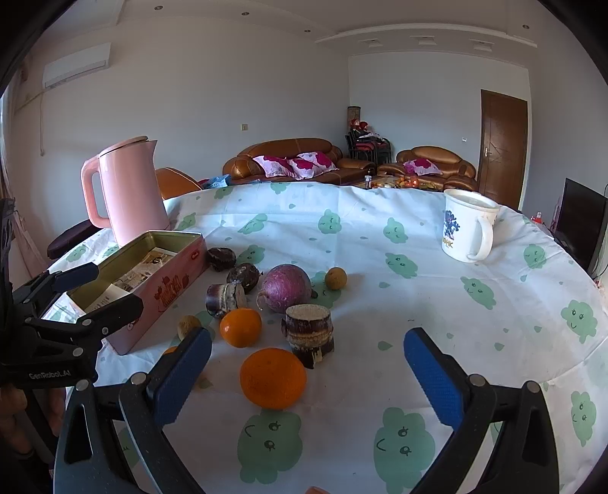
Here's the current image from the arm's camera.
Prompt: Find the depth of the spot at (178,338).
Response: The depth is 0.205m.

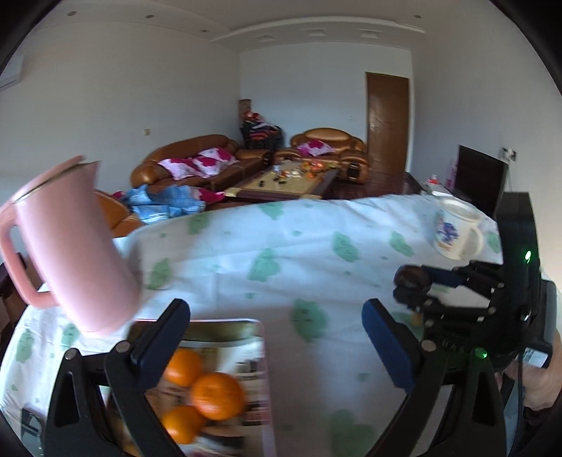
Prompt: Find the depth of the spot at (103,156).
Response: The depth is 1.669m.

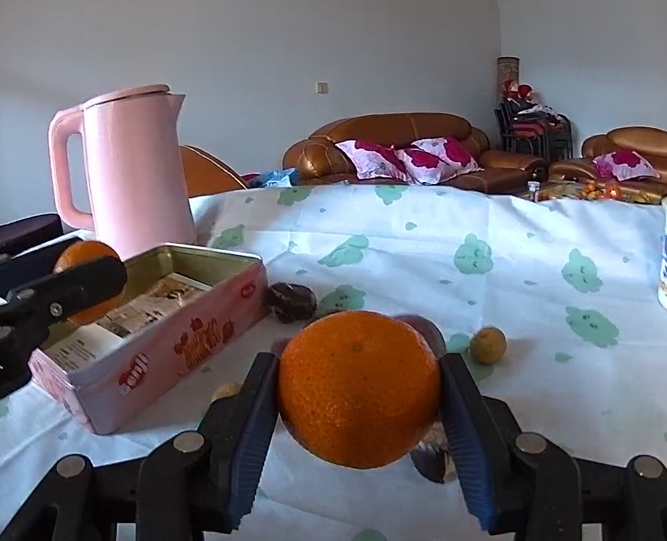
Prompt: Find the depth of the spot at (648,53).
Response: The depth is 2.687m.

